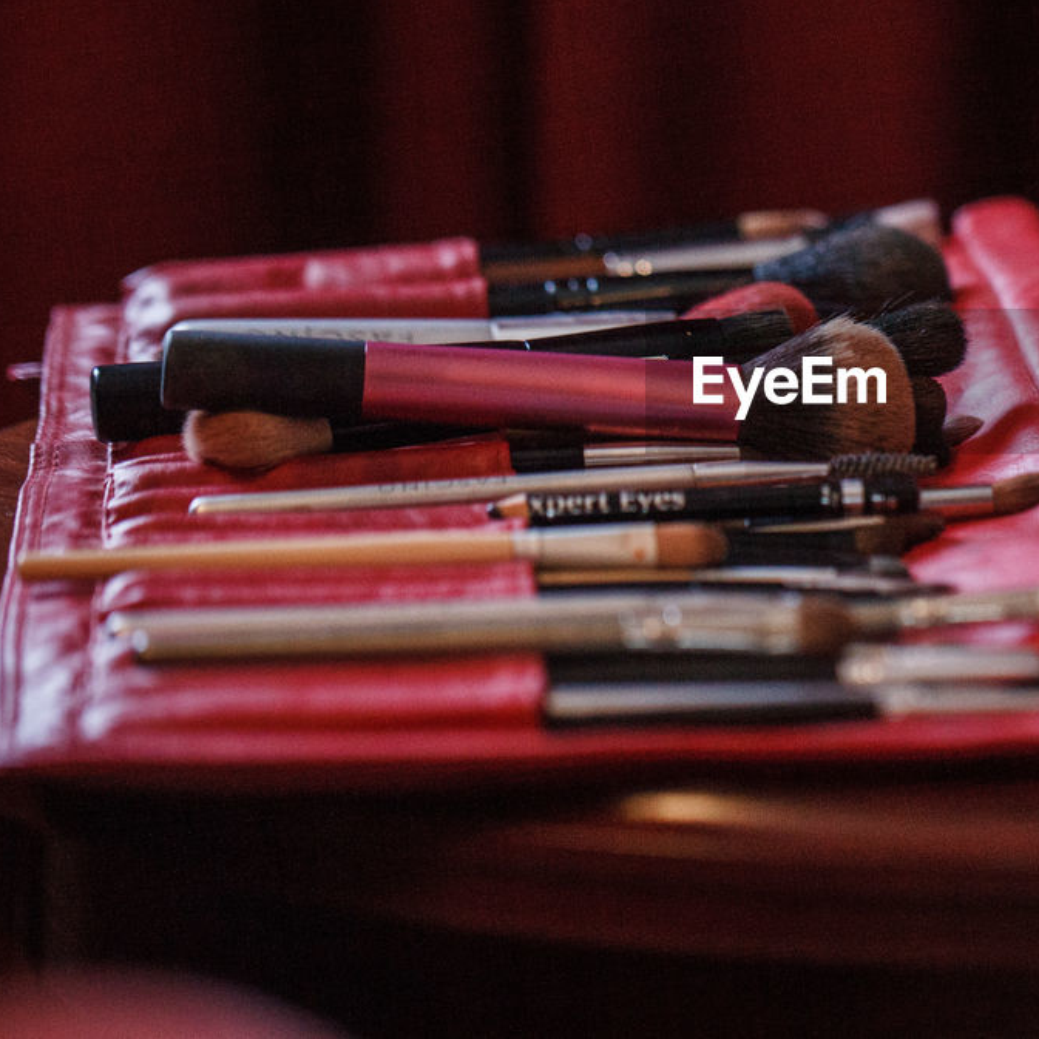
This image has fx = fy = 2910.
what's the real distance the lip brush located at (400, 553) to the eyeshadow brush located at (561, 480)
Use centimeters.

5.4 centimeters

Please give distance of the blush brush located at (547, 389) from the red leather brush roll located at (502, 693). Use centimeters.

14.8 centimeters

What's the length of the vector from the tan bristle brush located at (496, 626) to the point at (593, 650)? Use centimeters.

2.0 centimeters

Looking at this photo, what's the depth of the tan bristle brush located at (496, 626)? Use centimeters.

58.7 centimeters

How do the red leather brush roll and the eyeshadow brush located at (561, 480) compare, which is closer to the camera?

the red leather brush roll

